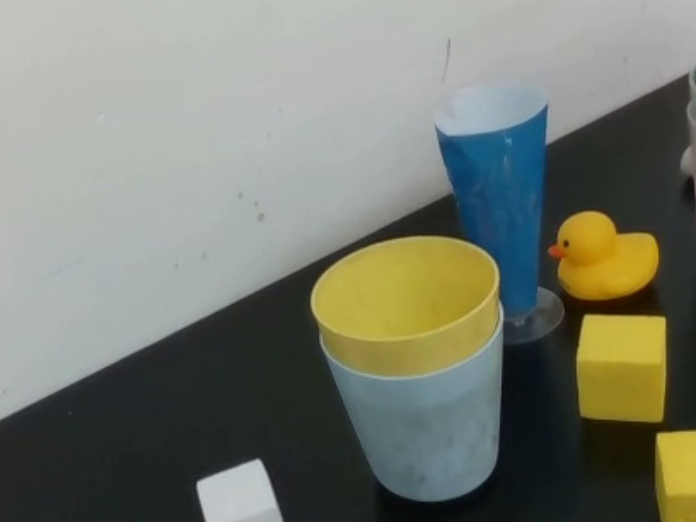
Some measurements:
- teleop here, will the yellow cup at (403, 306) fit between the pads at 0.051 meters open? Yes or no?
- no
